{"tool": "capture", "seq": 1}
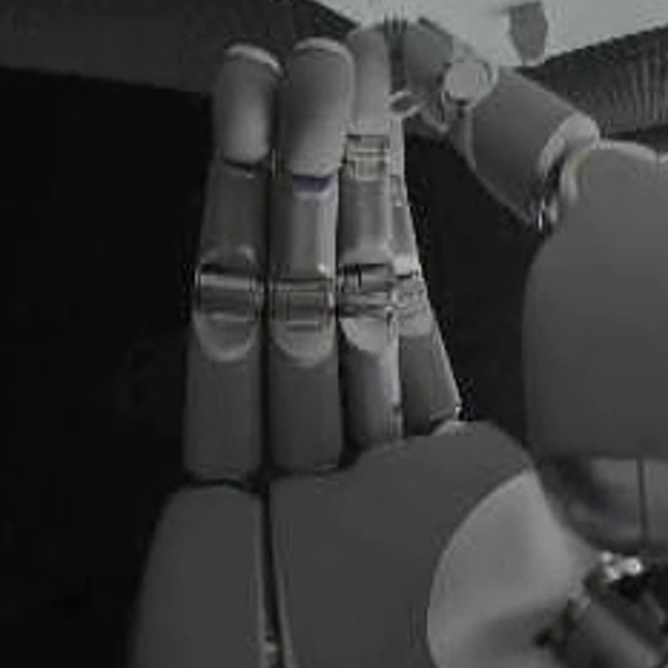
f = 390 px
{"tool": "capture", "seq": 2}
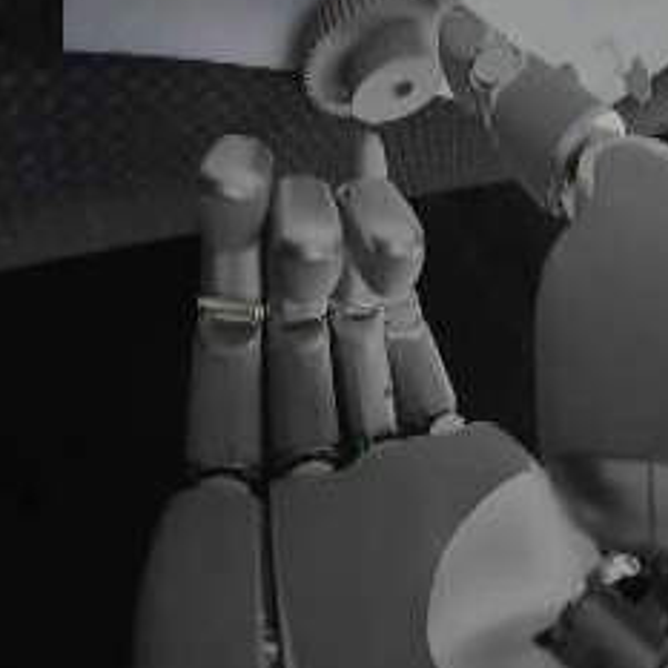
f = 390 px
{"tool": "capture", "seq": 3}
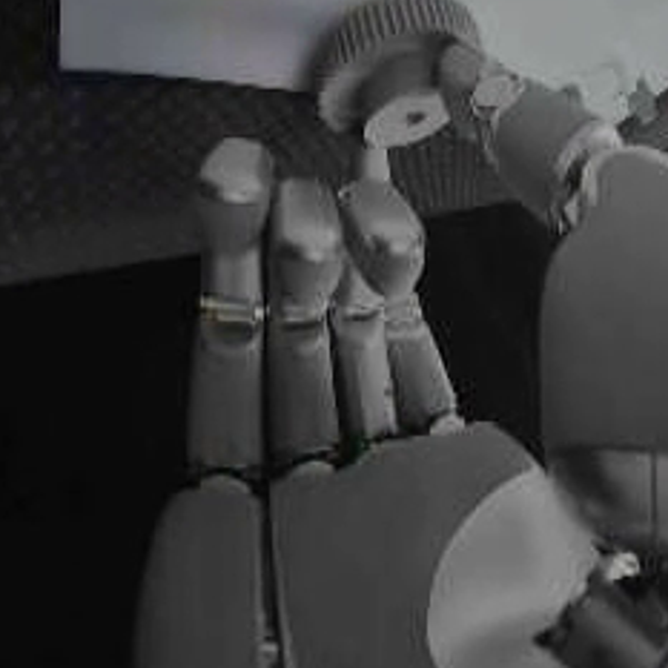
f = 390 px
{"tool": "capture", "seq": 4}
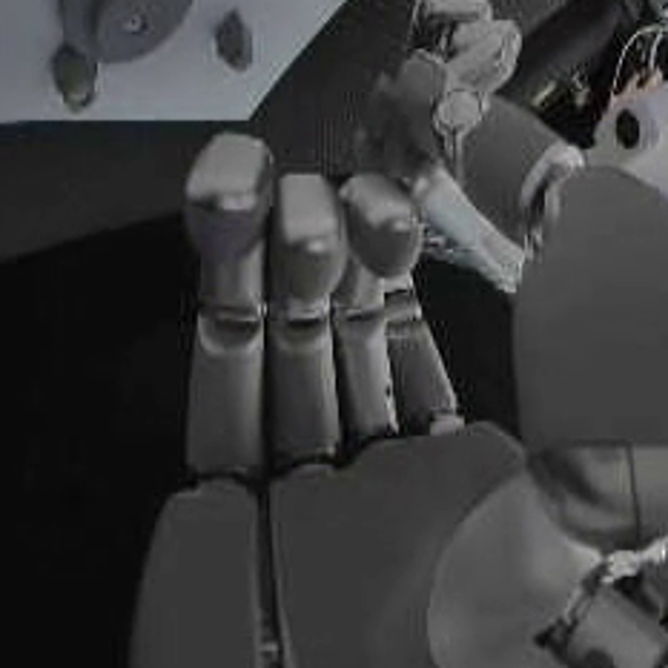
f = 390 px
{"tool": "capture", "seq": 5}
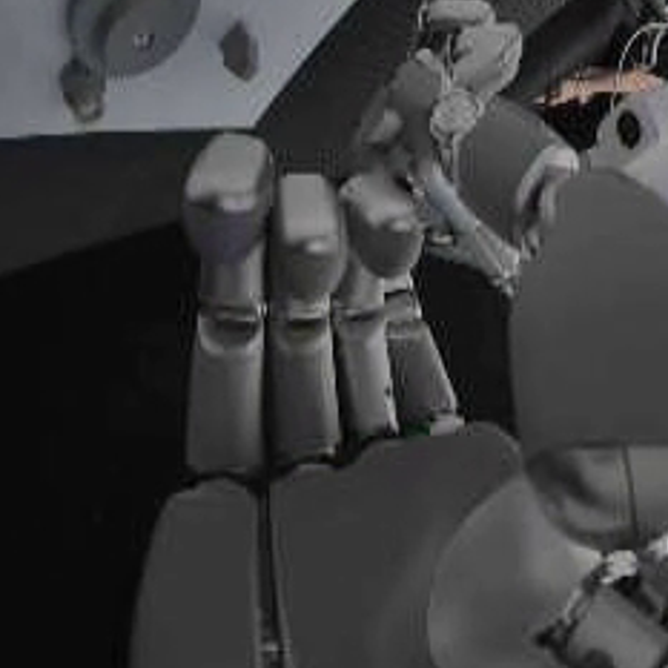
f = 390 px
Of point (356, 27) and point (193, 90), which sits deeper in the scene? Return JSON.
{"result": "point (356, 27)"}

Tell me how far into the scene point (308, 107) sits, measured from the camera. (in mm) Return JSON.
{"result_mm": 345}

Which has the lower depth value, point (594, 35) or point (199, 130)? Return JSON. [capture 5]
{"result": "point (199, 130)"}

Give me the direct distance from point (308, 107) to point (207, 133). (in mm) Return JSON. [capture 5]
{"result_mm": 107}

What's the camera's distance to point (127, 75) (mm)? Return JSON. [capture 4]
{"result_mm": 189}

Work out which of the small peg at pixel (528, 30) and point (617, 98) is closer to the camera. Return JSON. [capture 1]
{"result": "small peg at pixel (528, 30)"}

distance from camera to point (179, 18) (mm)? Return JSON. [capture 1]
{"result_mm": 157}

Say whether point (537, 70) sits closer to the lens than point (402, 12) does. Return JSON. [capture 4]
{"result": false}

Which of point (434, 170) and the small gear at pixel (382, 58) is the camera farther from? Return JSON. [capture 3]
{"result": "point (434, 170)"}

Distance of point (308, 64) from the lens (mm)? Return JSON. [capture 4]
{"result_mm": 286}

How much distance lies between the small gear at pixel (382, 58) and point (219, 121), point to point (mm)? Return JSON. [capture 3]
{"result_mm": 67}

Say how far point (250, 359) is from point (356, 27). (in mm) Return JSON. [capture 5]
{"result_mm": 255}

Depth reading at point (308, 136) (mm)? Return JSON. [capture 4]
{"result_mm": 415}

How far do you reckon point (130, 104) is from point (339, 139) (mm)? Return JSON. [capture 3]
{"result_mm": 95}

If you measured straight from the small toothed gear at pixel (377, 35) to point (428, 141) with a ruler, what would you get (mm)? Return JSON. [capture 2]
{"result_mm": 146}

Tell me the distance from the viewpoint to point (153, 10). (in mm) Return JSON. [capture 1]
{"result_mm": 147}

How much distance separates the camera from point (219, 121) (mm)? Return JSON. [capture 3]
{"result_mm": 138}

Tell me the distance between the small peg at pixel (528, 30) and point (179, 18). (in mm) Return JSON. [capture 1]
{"result_mm": 171}

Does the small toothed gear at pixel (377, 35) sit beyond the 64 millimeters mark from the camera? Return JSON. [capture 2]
{"result": true}

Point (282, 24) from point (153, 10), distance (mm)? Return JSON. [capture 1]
{"result_mm": 64}

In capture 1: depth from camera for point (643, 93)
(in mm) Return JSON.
{"result_mm": 276}

